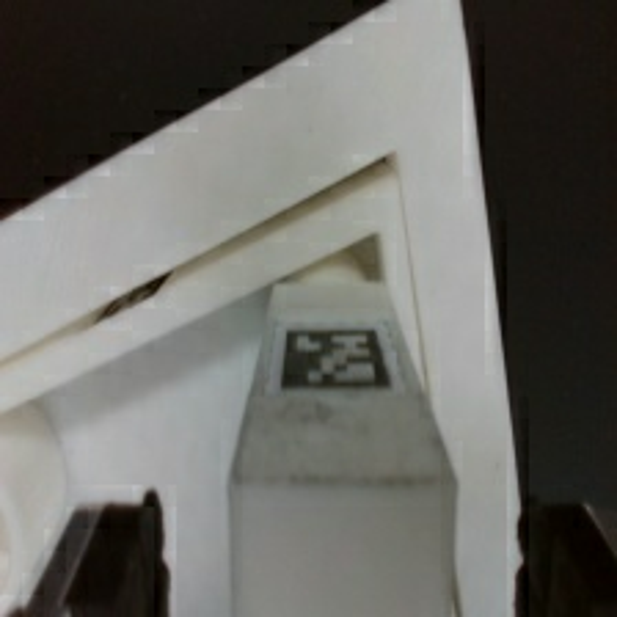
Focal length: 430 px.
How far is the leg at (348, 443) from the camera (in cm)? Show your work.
Actual span: about 3.0 cm
Edges: (241, 443), (439, 443)
Span in the image = 439 - 241 = 198 px
Depth = focal length * actual span / span in the image = 430 * 3.0 / 198 = 6.5 cm
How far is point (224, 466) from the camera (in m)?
0.15
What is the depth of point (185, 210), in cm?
11.5
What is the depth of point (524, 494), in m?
0.15
